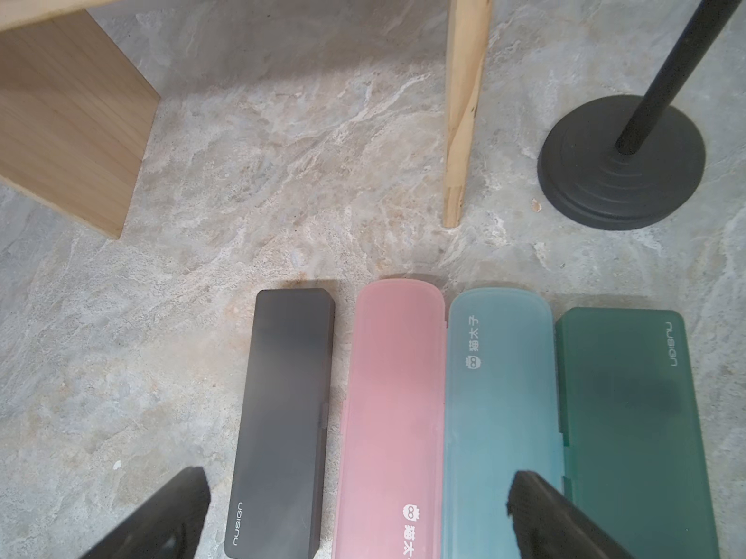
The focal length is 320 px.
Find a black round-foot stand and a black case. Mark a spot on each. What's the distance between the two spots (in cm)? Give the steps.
Black round-foot stand: at (612, 190), depth: about 24.9 cm
Black case: at (280, 459), depth: about 25.2 cm
Gap across the image: about 32.6 cm
Depth gap = 25.2 - 24.9 = 0.3 cm
Distance = sqrt(gap across the image^2 + depth gap^2) = sqrt(32.6^2 + 0.3^2) = 32.6 cm
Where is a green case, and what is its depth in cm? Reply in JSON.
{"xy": [634, 459], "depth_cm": 20.1}
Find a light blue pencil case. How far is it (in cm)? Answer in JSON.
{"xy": [501, 435], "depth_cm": 22.5}
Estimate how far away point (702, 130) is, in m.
0.263
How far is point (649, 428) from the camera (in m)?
0.202
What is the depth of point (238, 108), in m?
0.398
